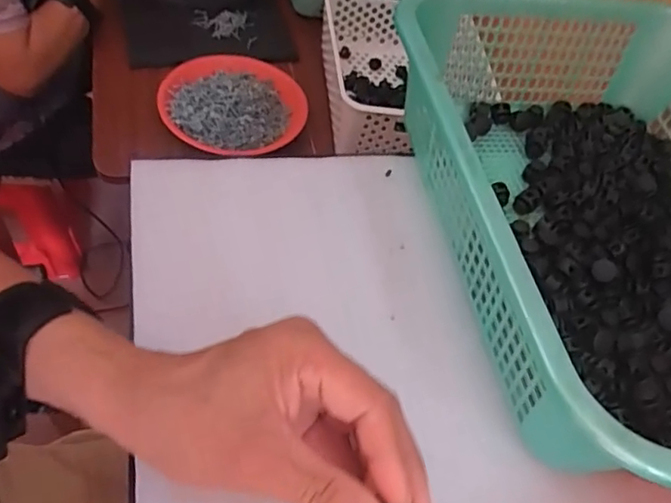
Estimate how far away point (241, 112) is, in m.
0.77
